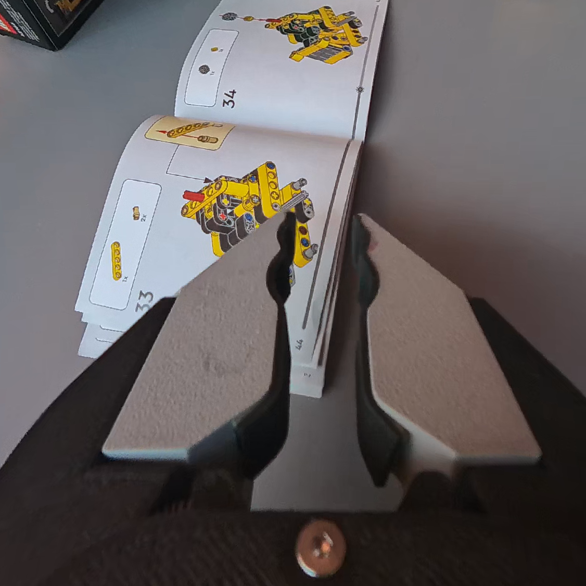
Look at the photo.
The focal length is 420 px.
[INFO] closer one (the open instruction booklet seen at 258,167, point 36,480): Point 36,480.
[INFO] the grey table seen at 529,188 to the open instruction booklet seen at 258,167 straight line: 5 inches.
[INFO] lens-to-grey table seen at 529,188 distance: 7 inches.
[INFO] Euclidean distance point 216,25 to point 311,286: 7 inches.
